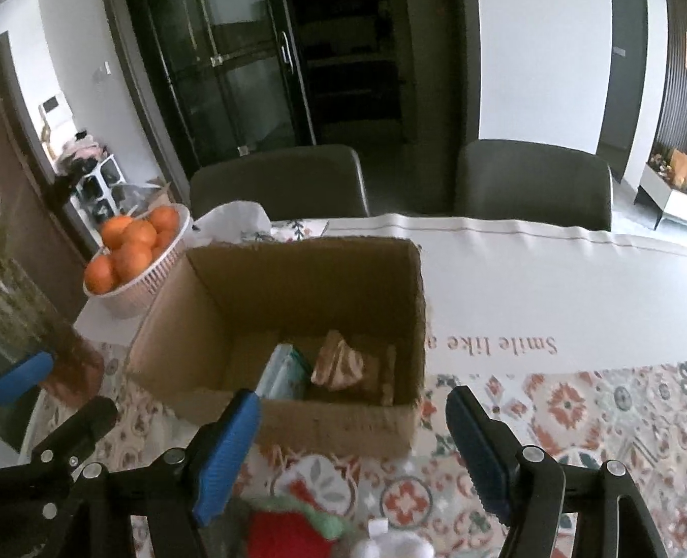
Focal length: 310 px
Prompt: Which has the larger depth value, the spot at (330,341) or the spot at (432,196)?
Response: The spot at (432,196), I'd say.

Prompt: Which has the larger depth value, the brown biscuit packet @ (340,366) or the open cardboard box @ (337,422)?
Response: The brown biscuit packet, I'd say.

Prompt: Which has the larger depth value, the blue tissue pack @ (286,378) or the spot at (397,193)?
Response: The spot at (397,193), I'd say.

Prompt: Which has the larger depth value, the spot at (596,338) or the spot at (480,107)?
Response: The spot at (480,107), I'd say.

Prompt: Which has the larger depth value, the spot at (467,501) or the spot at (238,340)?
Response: The spot at (238,340), I'd say.

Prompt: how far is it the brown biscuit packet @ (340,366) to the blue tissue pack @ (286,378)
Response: My estimate is 2.1 inches.

